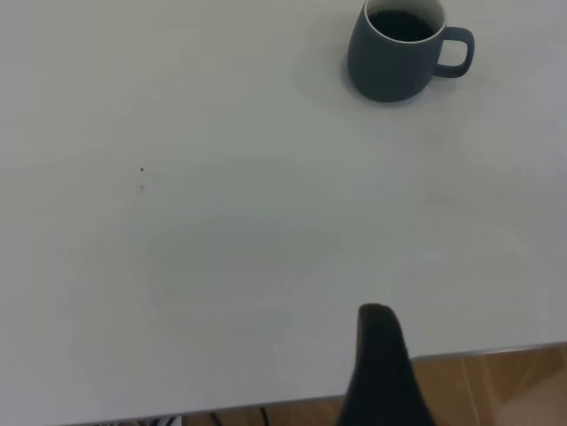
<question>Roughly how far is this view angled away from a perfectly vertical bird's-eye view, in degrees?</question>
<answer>25°</answer>
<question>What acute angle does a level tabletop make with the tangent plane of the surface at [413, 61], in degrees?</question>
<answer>87°</answer>
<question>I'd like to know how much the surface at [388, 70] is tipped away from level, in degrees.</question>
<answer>89°</answer>
